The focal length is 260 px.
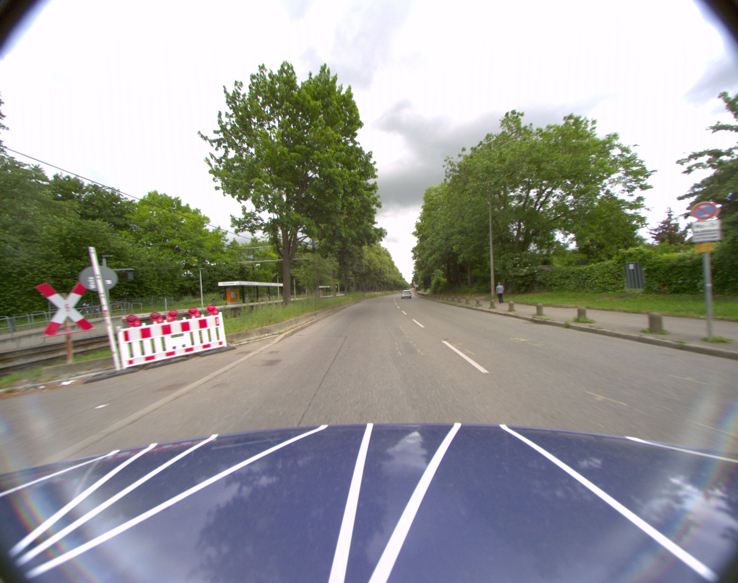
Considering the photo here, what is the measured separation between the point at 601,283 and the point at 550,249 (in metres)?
9.27

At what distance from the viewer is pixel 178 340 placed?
7.20m

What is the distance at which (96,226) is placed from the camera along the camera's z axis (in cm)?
1926

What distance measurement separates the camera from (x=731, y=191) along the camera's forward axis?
33.0 ft

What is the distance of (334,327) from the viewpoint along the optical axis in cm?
1216

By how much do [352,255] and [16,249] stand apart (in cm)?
2646

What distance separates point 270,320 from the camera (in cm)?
990

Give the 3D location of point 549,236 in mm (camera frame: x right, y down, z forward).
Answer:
(18486, -5916, 26721)

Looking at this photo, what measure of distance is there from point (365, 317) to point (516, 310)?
9081 mm

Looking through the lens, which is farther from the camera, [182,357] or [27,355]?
[27,355]

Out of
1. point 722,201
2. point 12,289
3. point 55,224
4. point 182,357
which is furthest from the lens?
point 55,224

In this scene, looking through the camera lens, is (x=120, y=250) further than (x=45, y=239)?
Yes

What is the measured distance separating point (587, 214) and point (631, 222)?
10.4 feet

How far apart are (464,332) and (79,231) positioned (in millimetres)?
26757

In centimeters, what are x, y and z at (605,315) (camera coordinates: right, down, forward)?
(1069, 96, 1178)

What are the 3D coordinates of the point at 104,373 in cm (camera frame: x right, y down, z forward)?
(-628, 187, 611)

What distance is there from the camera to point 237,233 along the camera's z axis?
42.9 ft

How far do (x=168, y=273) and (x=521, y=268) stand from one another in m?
35.3

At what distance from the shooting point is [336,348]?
752cm

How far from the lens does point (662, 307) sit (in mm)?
11992

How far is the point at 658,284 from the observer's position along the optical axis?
47.8ft

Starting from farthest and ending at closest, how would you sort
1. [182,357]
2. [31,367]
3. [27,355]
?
[27,355], [31,367], [182,357]

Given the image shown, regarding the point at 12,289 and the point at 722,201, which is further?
the point at 12,289
